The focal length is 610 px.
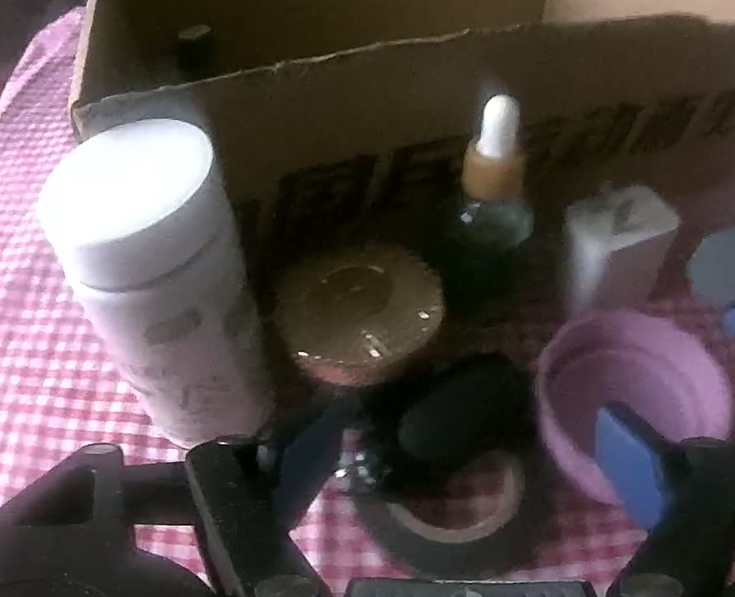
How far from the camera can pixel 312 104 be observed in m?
0.180

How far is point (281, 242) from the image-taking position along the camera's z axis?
0.217 m

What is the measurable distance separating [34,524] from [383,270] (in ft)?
0.483

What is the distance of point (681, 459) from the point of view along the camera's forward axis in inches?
3.55

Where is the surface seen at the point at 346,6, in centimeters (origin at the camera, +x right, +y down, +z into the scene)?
(-1.8, -18.4, 36.3)

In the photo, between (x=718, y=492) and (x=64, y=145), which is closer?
(x=718, y=492)

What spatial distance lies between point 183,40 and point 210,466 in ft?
0.733

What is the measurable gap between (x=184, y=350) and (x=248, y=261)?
0.060m

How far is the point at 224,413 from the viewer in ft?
0.636

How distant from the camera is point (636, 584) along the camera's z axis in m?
0.059

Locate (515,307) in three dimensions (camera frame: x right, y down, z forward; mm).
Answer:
(58, 4, 240)

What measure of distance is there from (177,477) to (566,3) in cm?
40.6

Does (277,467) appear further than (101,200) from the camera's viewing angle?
No

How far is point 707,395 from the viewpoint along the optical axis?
192 mm

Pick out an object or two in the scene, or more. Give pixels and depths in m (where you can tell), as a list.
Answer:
- white block [619, 244]: 0.204 m
- open cardboard box [386, 113]: 0.191 m
- dark bottle [193, 47]: 0.258 m
- tape roll [460, 524]: 0.179 m
- white tumbler [164, 277]: 0.146 m
- pink bowl [631, 392]

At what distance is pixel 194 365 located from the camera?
17.2 cm

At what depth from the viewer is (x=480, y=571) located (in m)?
0.169

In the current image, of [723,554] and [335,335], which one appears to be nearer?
[723,554]
